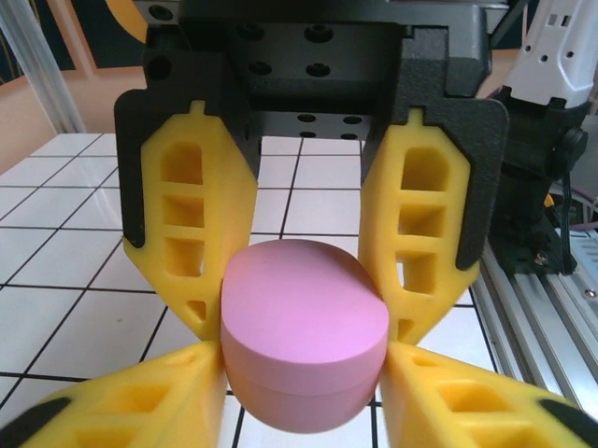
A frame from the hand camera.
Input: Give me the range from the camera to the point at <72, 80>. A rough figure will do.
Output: 72 cm
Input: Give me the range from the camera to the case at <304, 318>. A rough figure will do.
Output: 8 cm
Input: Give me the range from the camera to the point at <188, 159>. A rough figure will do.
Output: 9 cm
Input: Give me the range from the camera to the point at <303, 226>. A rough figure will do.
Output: 46 cm
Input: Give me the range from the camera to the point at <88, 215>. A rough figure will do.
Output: 51 cm
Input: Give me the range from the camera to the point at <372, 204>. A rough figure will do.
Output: 9 cm
